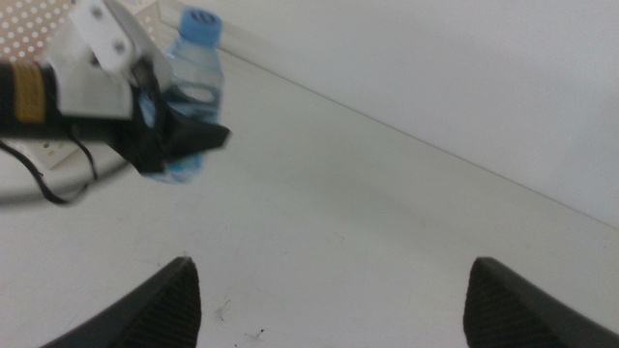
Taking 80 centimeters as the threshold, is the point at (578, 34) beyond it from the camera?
No
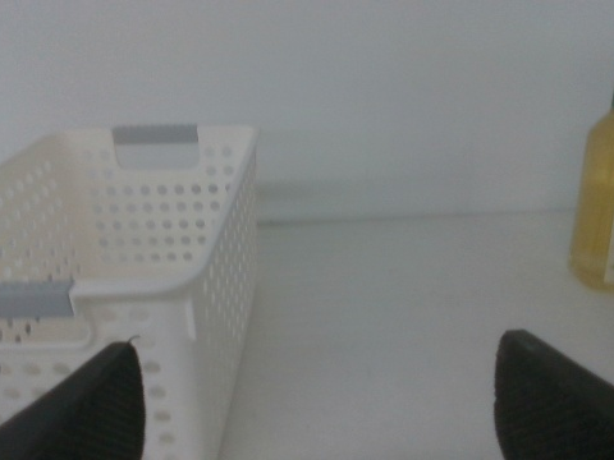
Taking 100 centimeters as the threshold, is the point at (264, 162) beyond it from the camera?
No
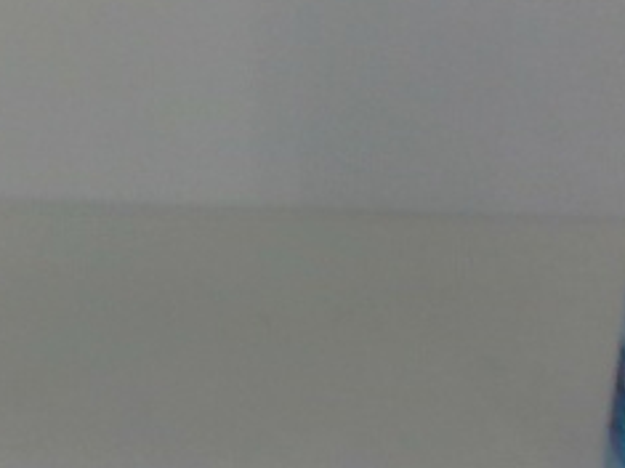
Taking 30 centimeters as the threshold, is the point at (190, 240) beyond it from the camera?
Yes
